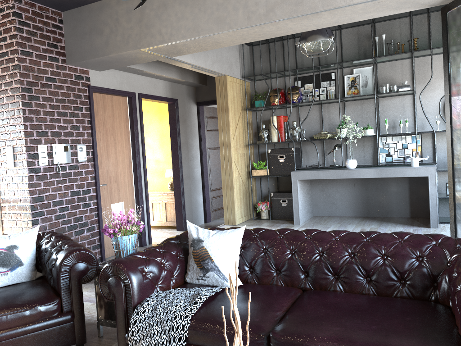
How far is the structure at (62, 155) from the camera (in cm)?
520.5
